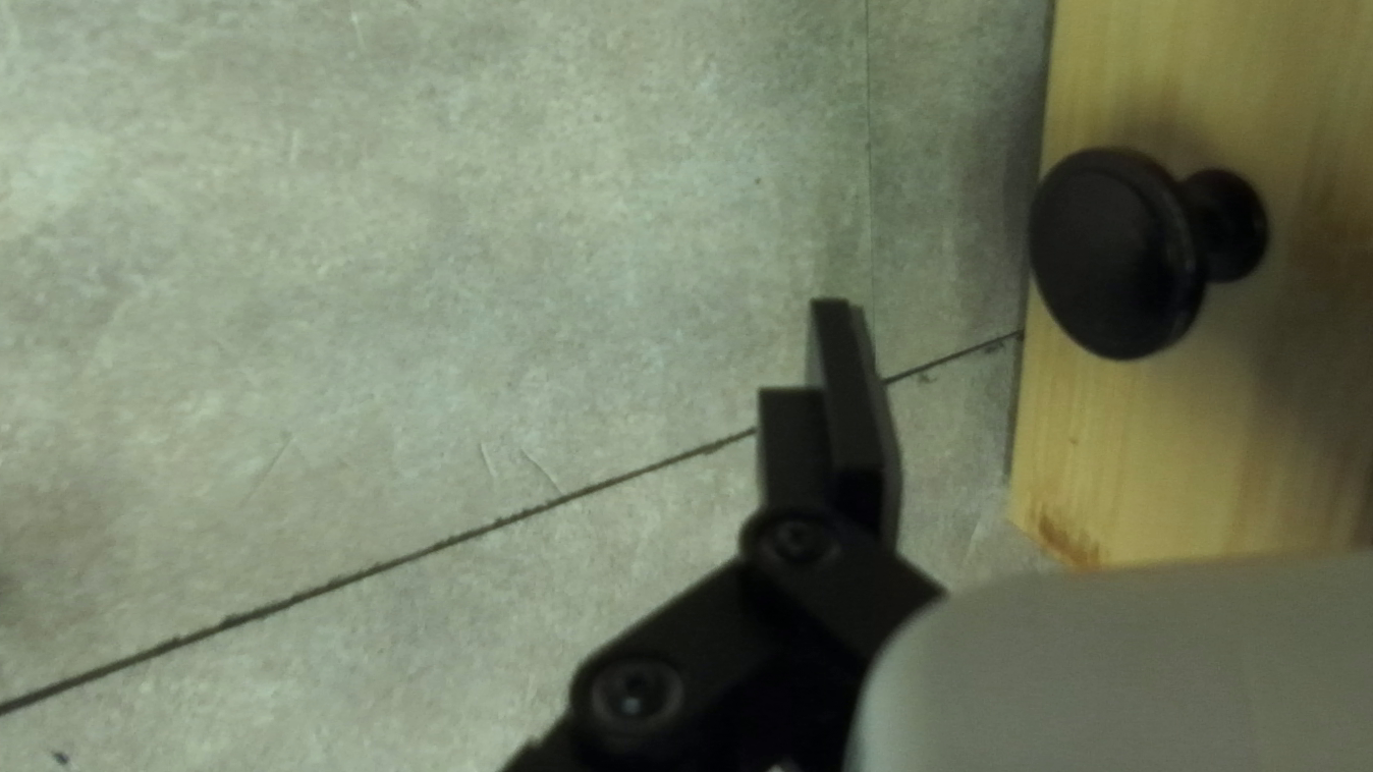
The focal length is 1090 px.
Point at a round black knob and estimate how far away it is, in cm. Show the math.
Position in the image: (1142, 236)
Endpoints: (1028, 236), (1237, 278)
Apparent size = sqrt((1237 - 1028)^2 + (278 - 236)^2) = 213 px
True size ≈ 3.1 cm
Depth = focal length * true size / apparent size = 1090 * 3.1 / 213 = 15.9 cm
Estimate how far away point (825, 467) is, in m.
0.12
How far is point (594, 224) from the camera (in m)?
0.17
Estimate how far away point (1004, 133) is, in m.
0.20
